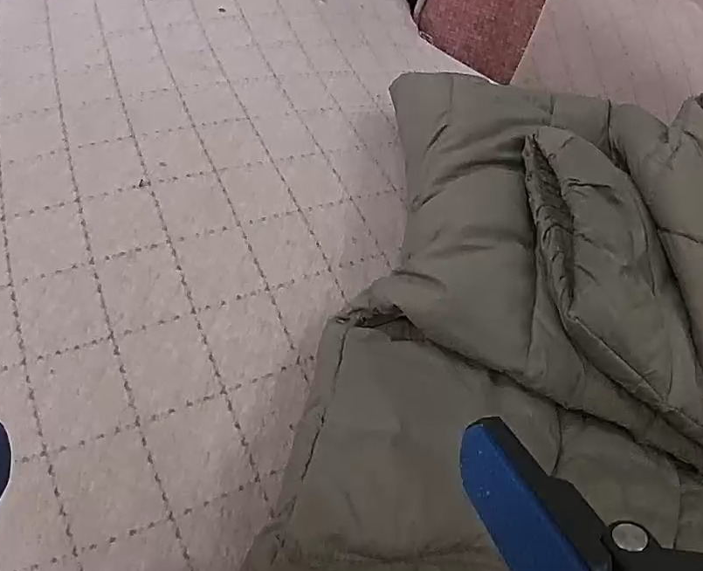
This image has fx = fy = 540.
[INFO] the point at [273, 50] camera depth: 34.2 centimeters.
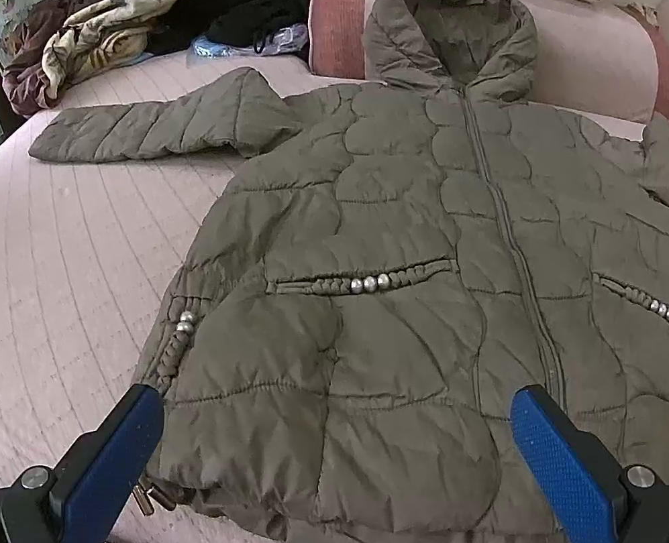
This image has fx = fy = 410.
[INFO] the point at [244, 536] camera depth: 20.2 centimeters.
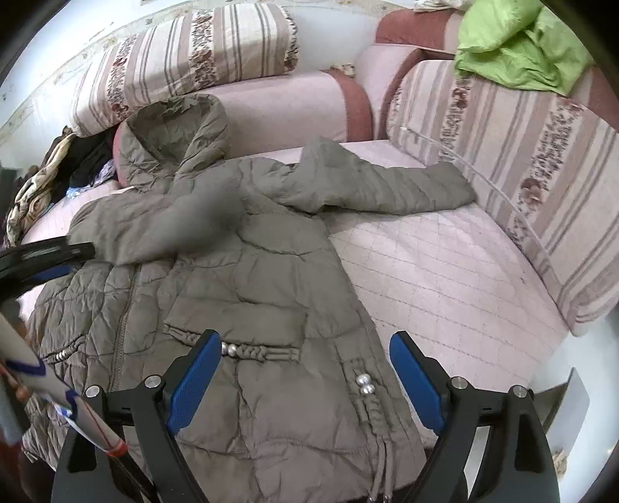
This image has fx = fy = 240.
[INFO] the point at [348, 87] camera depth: 57.9 centimeters.
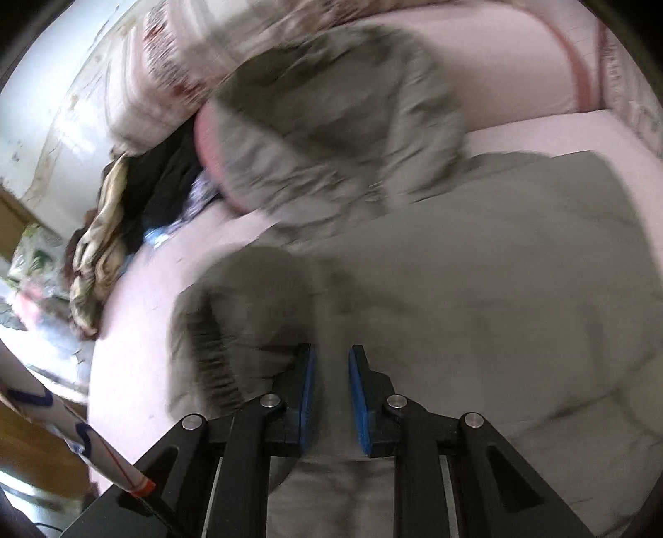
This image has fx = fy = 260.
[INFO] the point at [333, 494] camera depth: 12.3 centimeters.
